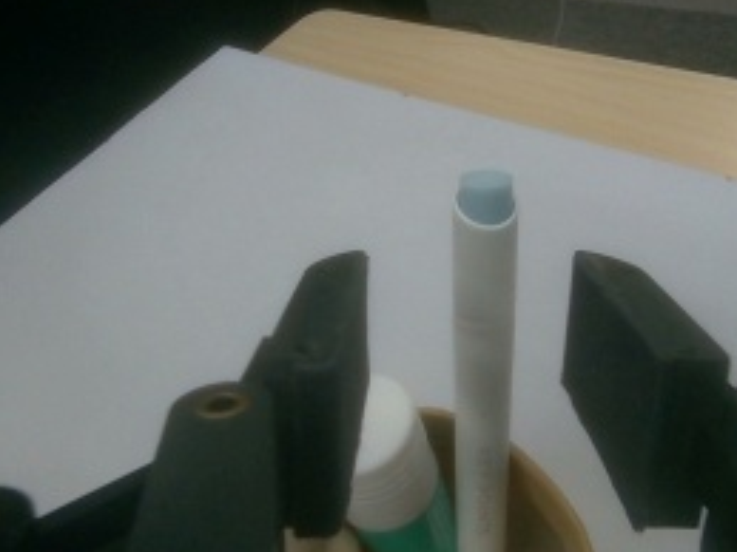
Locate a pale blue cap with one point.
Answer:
(485, 200)

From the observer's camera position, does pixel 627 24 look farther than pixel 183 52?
Yes

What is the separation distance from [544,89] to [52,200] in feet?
1.101

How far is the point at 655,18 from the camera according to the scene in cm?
148.3

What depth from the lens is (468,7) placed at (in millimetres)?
1779

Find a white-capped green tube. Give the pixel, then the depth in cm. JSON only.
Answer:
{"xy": [396, 496], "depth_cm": 13.6}

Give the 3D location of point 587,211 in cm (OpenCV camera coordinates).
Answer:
(10.5, -3.1, 28.8)

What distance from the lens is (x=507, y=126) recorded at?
344mm

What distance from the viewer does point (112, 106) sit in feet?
3.718

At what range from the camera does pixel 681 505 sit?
0.072 meters

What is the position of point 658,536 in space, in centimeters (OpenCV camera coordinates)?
(9.5, 8.5, 19.6)

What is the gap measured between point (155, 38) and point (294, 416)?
122.2 centimetres

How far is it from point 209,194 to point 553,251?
0.214 metres

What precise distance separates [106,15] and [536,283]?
1057 millimetres

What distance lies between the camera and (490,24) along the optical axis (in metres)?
1.686

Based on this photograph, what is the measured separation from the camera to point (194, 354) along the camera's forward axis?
0.308 meters

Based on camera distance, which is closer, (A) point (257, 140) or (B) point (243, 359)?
(B) point (243, 359)

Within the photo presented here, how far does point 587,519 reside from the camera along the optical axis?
206 millimetres

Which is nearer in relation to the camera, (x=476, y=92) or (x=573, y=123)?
(x=573, y=123)
